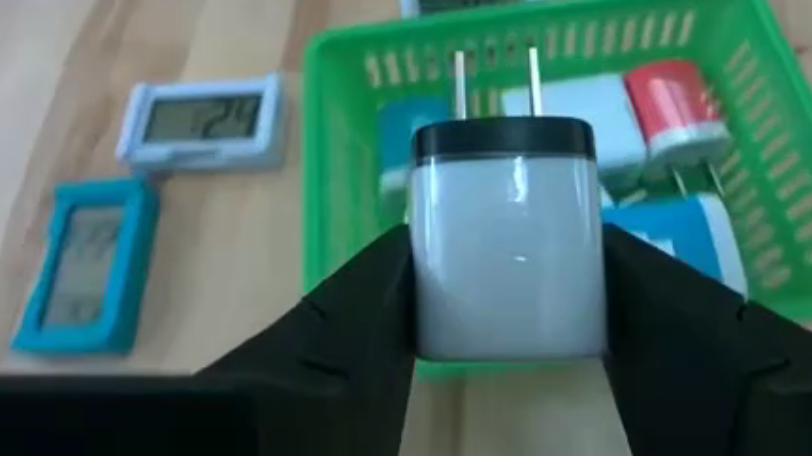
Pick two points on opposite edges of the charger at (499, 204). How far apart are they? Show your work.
Physical size ≈ 2.8 cm
Opposite edges: (410, 209), (597, 200)
Apparent size = √((597 − 410)² + (209 − 200)²) = 187 px
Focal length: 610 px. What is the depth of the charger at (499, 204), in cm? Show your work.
Depth = focal length × physical size ÷ apparent size = 610 × 2.8 ÷ 187 = 9.1 cm
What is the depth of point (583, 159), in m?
0.091
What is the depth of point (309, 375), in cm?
5.7
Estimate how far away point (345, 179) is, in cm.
18.9
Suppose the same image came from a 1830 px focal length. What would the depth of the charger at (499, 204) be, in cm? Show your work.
Depth = focal length × physical size ÷ apparent size = 1830 × 2.8 ÷ 187 = 27.4 cm
